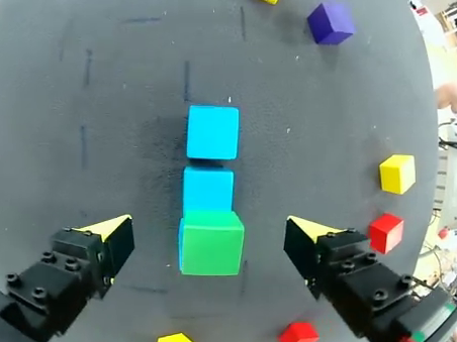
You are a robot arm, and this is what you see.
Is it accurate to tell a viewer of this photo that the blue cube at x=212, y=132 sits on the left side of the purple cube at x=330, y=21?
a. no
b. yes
b.
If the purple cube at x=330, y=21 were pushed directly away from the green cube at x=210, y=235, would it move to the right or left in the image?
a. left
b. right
b.
